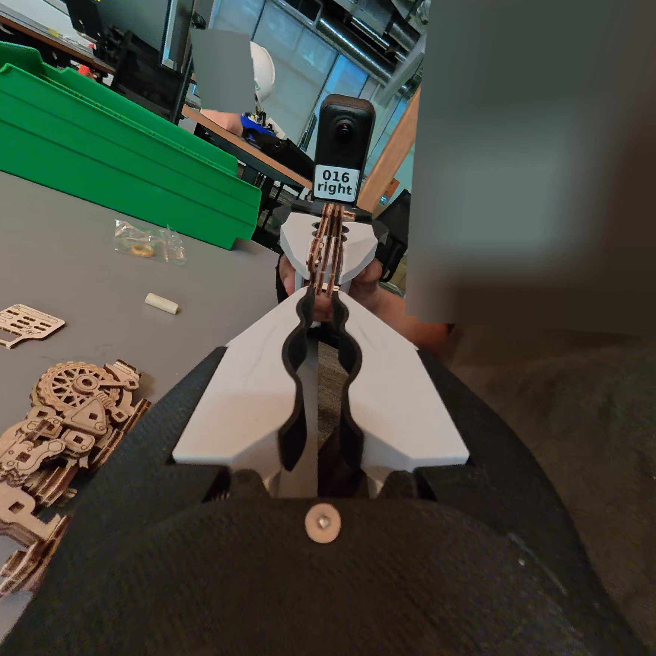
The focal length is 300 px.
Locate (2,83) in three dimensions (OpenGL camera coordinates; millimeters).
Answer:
(-293, 220, -262)

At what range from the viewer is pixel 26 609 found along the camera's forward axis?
0.150ft

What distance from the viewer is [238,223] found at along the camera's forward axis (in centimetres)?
42.0

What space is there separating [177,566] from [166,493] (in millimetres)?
16

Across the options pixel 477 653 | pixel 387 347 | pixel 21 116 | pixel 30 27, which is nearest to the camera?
pixel 477 653

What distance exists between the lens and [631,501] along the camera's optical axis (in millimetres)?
118

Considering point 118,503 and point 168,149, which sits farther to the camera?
point 168,149

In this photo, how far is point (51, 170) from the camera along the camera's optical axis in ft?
1.040

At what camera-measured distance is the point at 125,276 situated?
0.894 ft

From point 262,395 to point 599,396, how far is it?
16.5 centimetres

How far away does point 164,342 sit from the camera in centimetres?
23.4

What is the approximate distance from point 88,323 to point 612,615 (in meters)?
0.272

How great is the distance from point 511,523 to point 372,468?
0.095ft

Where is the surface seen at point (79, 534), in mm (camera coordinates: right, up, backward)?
(-43, -36, -53)

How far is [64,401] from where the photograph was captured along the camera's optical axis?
0.473ft

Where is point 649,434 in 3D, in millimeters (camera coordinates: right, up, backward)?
(132, -43, -125)

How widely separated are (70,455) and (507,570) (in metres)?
0.156

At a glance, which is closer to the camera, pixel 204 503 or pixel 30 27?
pixel 204 503

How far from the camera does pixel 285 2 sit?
14.989 ft

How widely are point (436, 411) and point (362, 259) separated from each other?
0.117 m

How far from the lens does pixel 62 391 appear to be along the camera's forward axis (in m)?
0.146

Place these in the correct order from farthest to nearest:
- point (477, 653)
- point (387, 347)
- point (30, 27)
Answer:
point (30, 27), point (387, 347), point (477, 653)

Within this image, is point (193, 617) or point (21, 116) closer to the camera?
point (193, 617)
